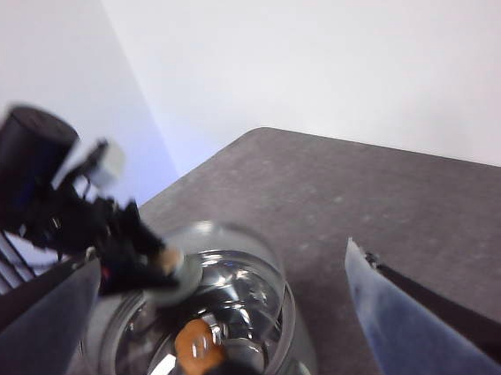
Q1. Would you say the lid at column 201, row 246 is less than 20 cm from the gripper's fingertips? Answer yes or no.
A1. no

Q2. For the potato at column 198, row 347, what's the left/right correction for the gripper? Round it.
A2. I need to move sideways to line up with the potato at column 198, row 347, and the move is 3 cm left.

Q3. how far left-right is the steamer at column 289, row 343 relative to the hand
Round it.
A3. The lateral move that lines the hand up with the steamer at column 289, row 343 is 6 cm right.

Q4. Looking at this wrist-camera photo, should the end effector go up or down to be pointed right at the potato at column 198, row 347?
A4. To point right at the potato at column 198, row 347, the image-frame shift for the gripper is down.

Q5. by how far is the steamer at column 289, row 343 above or below the gripper axis in the wrist cam image
Round it.
A5. To line the gripper up with the steamer at column 289, row 343 in its own frame, it must move 22 cm down.

